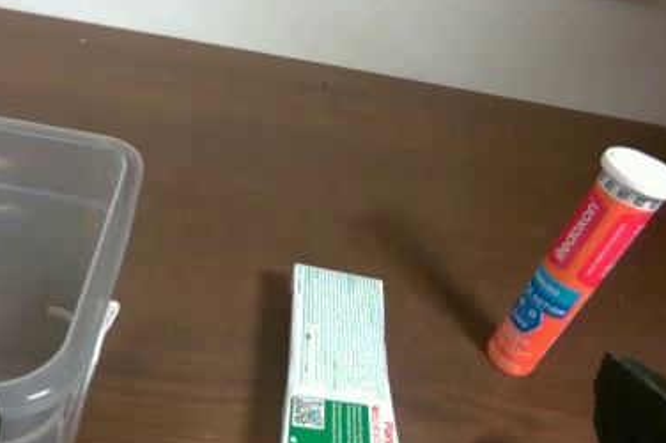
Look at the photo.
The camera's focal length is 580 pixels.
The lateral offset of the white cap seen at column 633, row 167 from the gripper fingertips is 15.8 cm right.
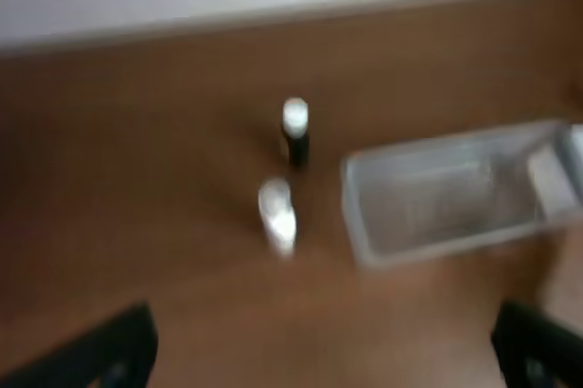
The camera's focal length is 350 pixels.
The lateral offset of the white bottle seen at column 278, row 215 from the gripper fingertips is 5.3 cm left.
